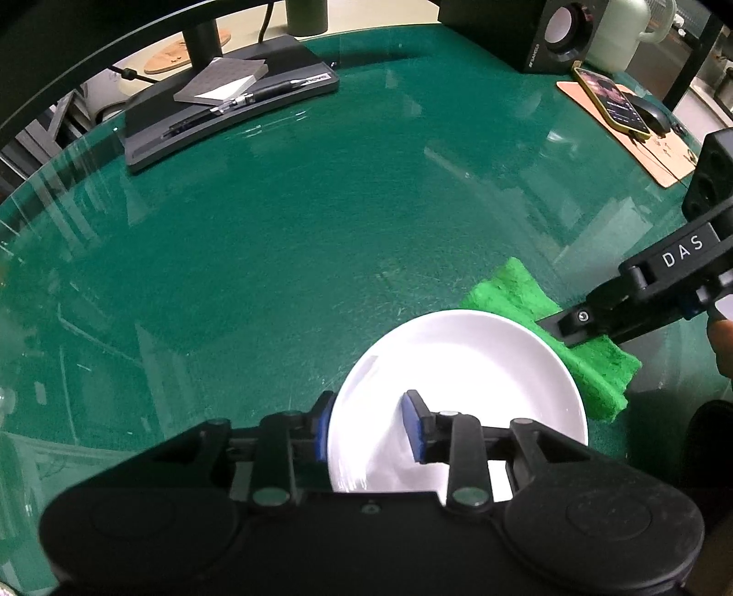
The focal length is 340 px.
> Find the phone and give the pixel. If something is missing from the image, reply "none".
(611, 100)
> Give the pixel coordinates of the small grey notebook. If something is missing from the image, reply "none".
(220, 83)
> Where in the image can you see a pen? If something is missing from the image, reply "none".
(270, 92)
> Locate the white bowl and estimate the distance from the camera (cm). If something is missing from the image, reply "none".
(458, 390), 15 cm
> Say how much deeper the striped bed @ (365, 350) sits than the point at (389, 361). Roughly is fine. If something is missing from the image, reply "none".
none
